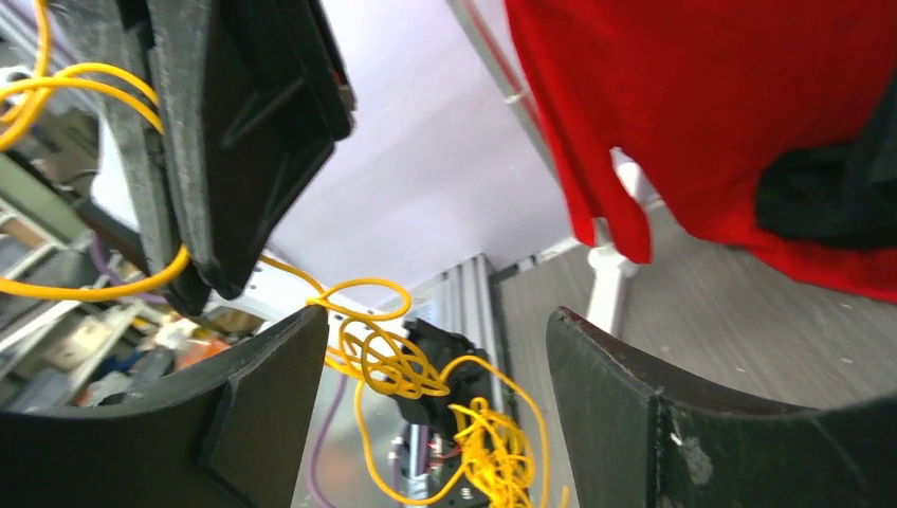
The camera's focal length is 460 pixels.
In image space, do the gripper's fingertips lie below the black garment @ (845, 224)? Yes.
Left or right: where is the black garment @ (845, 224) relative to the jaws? Right for the black garment @ (845, 224).
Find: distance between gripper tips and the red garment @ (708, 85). 36.4 cm away.
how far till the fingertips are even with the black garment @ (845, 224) 14.6 cm in the pointing direction.
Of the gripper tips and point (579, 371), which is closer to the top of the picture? The gripper tips are nearer the top of the picture than point (579, 371).
